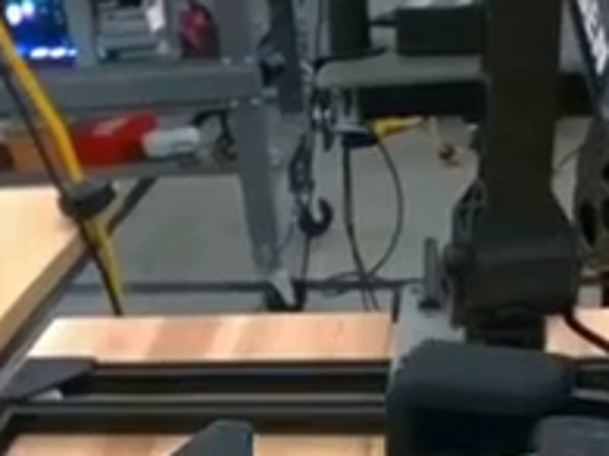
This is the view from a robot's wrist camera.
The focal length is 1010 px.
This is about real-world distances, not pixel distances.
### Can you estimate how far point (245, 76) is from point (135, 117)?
approx. 344 millimetres

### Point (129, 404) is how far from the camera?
approx. 733 millimetres

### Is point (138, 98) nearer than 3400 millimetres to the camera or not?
yes

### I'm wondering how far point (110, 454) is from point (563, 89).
approx. 388 millimetres

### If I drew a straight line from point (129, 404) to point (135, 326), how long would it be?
approx. 126 millimetres

